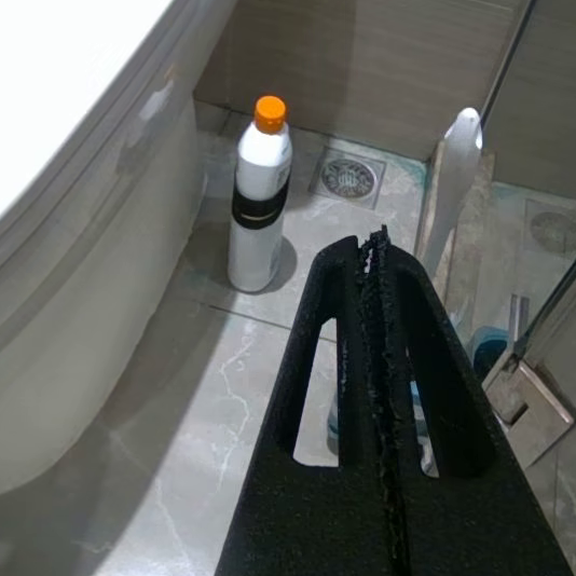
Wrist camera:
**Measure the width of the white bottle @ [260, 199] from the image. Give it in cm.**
~5.8 centimeters

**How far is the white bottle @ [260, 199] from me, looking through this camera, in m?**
~0.754 meters

